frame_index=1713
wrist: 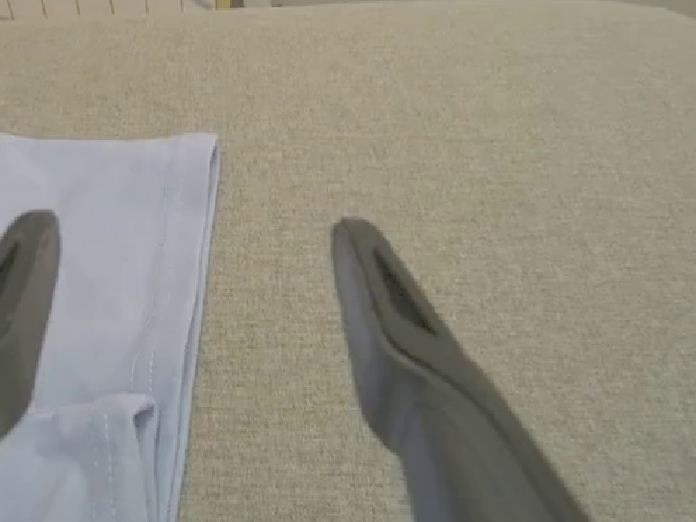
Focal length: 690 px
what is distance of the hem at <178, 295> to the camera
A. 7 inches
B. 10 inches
B
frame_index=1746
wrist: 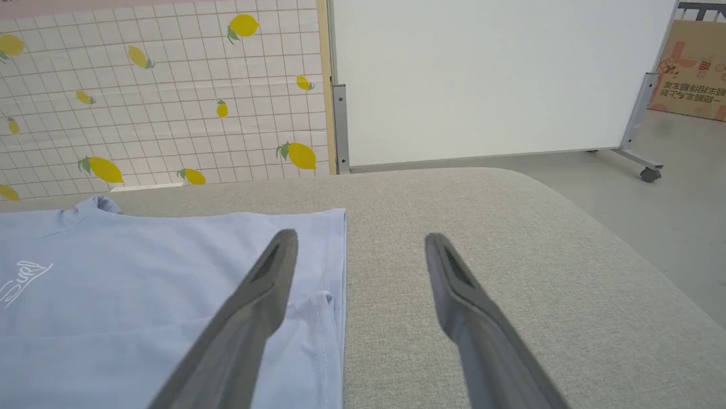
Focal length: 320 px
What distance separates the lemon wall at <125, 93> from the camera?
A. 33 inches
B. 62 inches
A
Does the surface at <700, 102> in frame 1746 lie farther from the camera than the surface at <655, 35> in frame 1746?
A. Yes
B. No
A
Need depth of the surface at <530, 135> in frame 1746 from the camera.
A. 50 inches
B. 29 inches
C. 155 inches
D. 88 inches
A
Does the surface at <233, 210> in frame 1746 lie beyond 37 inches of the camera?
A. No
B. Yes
A
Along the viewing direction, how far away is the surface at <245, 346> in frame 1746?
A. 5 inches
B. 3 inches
B
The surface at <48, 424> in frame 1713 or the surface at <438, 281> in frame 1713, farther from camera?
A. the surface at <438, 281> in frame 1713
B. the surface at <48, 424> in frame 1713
A
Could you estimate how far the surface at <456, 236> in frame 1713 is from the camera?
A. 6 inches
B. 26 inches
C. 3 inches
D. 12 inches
D
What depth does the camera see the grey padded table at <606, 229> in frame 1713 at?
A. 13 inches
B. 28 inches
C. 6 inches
A
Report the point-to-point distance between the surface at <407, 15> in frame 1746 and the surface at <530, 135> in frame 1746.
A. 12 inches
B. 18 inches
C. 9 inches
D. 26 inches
D
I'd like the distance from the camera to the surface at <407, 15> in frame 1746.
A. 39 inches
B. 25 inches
A
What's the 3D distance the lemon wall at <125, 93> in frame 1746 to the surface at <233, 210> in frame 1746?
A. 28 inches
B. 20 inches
A
